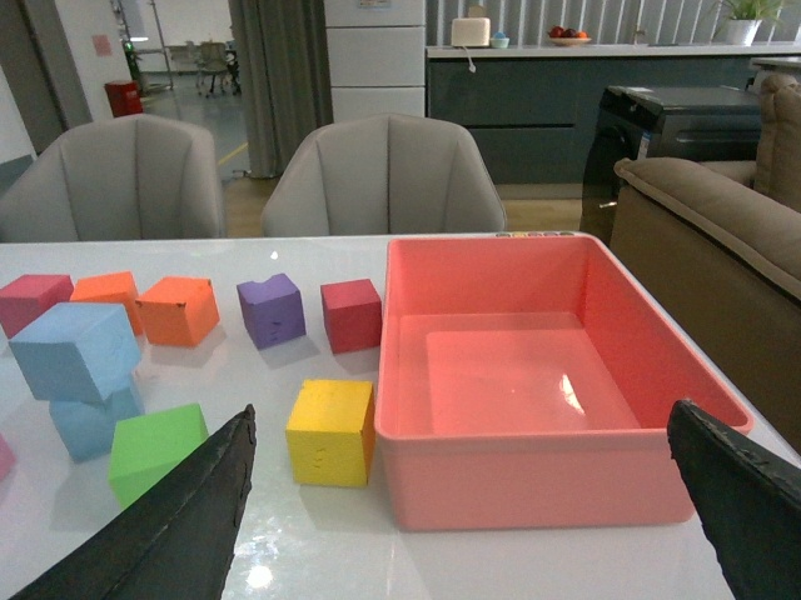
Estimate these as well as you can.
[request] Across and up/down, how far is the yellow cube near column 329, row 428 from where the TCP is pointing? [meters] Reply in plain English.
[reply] Just 0.063 m left and 0.199 m down.
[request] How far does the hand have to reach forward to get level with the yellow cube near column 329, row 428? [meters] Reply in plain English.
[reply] The yellow cube near column 329, row 428 is 0.205 m ahead.
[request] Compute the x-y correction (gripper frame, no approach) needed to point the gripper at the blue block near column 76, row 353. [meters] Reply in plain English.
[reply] Shift 0.261 m left and 0.154 m down.
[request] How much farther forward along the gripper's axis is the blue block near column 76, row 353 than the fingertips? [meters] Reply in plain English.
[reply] It's 0.237 m.
